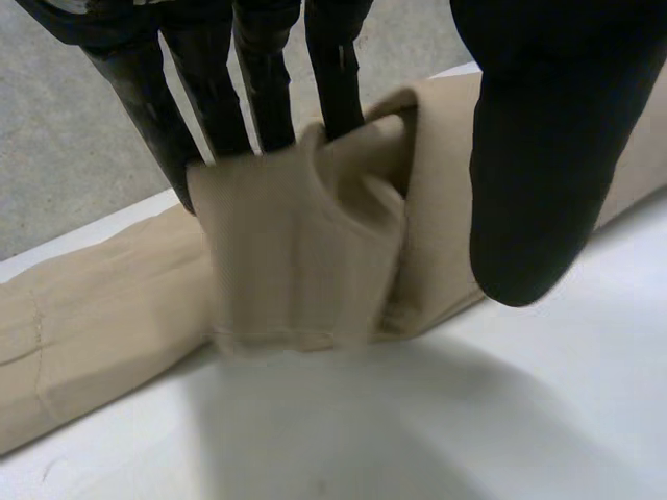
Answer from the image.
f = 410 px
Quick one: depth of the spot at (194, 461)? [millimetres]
Roughly 229 millimetres.
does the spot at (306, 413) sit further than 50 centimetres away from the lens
nope
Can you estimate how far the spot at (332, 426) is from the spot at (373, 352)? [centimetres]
Around 6 centimetres, point to point.
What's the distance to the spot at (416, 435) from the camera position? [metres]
0.23 metres from the camera.
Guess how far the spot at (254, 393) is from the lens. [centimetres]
The depth is 26 centimetres.
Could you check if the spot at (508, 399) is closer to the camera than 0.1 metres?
nope
